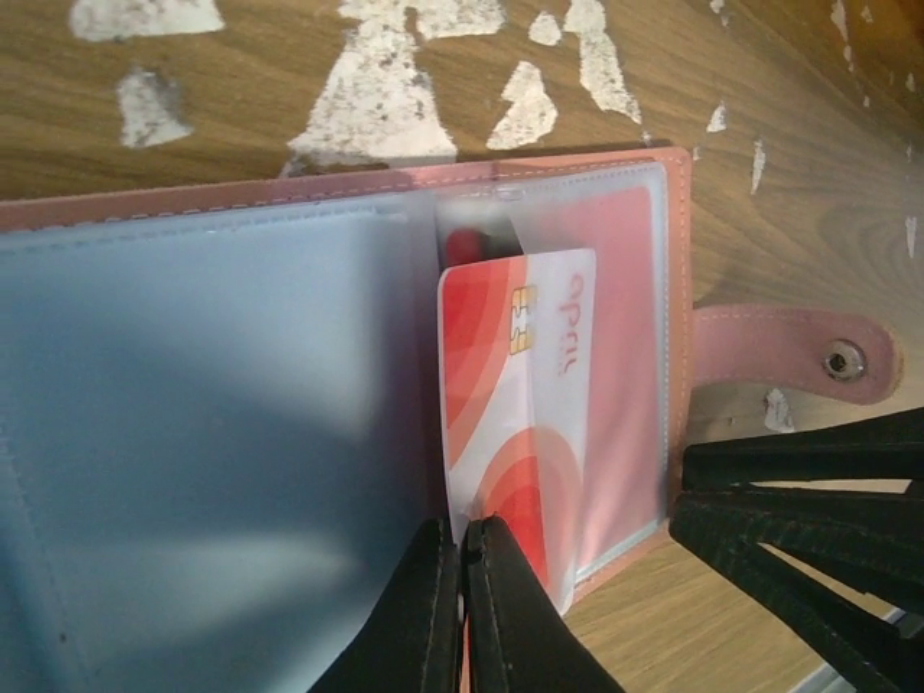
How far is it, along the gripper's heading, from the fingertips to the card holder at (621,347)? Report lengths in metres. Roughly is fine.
0.05 metres
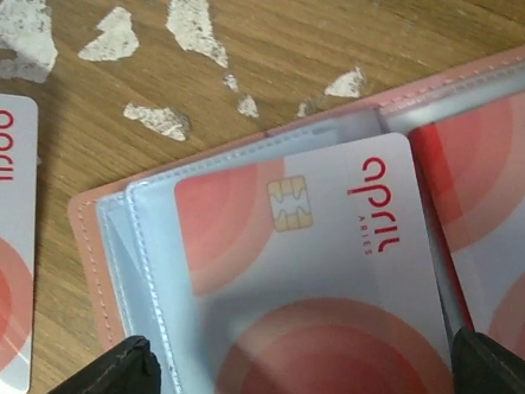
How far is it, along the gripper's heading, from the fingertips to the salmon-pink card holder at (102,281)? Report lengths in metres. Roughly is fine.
0.03 metres
